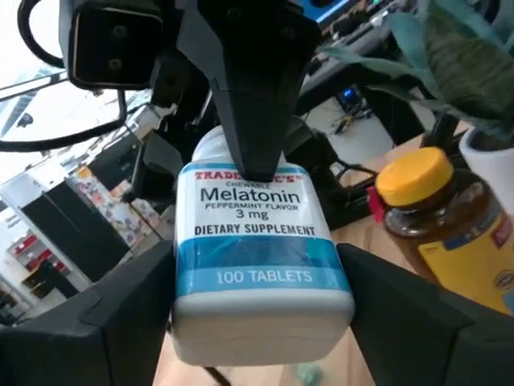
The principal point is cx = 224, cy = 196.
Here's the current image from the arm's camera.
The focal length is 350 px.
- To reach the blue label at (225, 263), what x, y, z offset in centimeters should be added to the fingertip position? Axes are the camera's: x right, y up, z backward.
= (-1.0, 0.1, 1.8)
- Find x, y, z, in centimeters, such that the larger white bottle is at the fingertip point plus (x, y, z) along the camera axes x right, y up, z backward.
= (-0.1, -0.9, 2.5)
